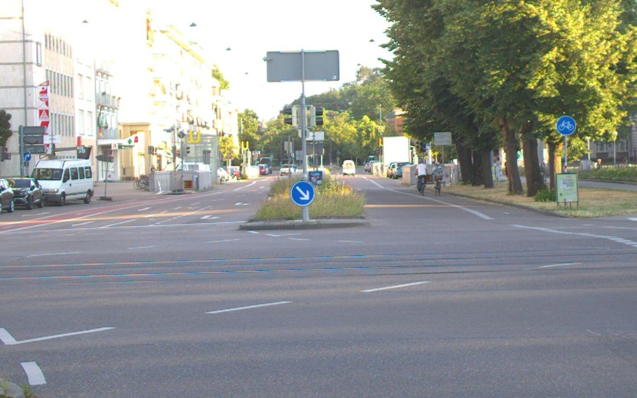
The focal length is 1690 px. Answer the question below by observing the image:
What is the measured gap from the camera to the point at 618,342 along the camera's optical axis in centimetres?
1479

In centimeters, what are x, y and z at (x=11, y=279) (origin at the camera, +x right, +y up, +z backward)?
(-429, -112, -2361)

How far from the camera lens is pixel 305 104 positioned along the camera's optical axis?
1818 inches

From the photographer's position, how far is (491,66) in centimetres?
6403

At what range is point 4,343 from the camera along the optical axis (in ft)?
50.1

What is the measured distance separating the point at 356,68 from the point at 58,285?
24822 mm

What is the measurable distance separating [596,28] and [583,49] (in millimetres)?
822

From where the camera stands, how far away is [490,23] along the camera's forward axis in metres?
59.4

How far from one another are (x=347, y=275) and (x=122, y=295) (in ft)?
12.9

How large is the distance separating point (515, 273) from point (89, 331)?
7744 mm

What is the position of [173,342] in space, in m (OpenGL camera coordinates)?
(-1.29, -1.26, -15.02)

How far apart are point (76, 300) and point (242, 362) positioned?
20.2ft

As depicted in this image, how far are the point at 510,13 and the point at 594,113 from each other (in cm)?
453

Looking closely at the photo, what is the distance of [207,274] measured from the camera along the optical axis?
77.7 feet

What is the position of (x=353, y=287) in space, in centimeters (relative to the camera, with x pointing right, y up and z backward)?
(43, -106, -2046)

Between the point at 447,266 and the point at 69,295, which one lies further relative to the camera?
the point at 447,266

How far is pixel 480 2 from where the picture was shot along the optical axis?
203 feet

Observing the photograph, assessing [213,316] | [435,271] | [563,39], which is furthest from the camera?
[563,39]

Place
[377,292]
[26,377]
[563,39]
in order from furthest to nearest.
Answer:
1. [563,39]
2. [377,292]
3. [26,377]

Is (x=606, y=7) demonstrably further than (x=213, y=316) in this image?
Yes

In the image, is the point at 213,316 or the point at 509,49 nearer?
the point at 213,316

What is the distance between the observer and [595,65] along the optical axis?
59.1m

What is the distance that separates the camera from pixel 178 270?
2475 centimetres
